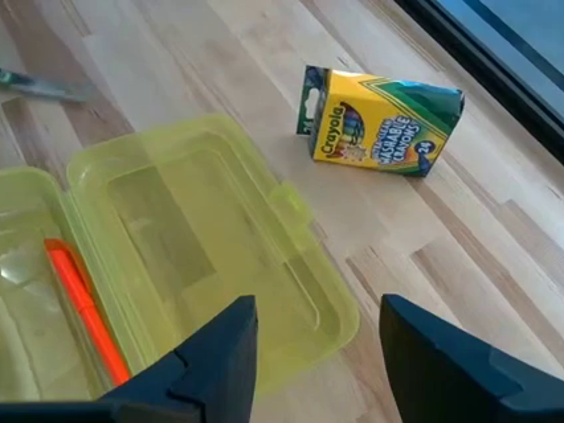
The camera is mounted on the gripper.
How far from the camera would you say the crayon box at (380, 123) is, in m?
0.321 metres
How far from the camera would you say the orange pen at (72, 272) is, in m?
0.304 metres
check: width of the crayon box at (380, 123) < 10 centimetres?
yes
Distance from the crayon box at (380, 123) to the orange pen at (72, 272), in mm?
250 millimetres
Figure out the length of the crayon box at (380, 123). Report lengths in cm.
12.1 centimetres
